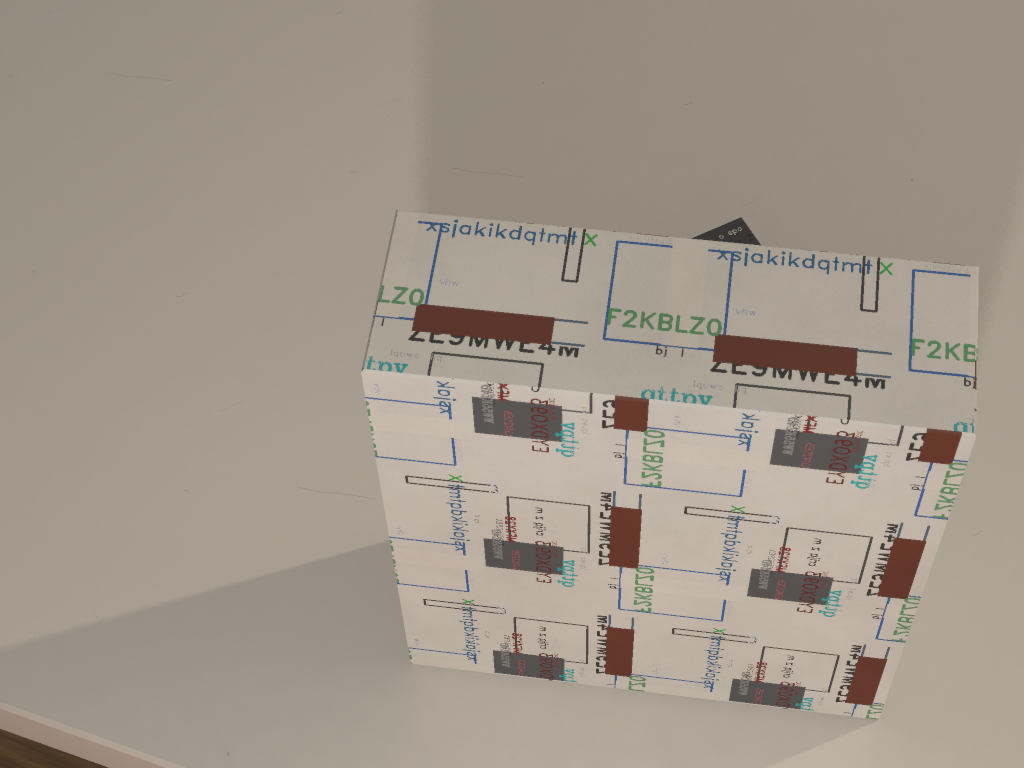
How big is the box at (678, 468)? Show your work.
Physical size ≈ 17.8 cm
Edge pixels: (372, 439), (955, 495)
Apparent size = √((955 - 372)² + (495 - 439)²) = 586 px
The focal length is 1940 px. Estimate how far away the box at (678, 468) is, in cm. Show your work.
Distance from the camera = focal length · physical size / apparent size = 1940 · 17.8 / 586 = 58.9 cm
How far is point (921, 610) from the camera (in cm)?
75.2
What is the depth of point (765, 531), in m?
0.616
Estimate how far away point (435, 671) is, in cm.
74.3
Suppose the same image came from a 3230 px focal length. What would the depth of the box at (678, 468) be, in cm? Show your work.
Distance from the camera = focal length · physical size / apparent size = 3230 · 17.8 / 586 = 98.1 cm
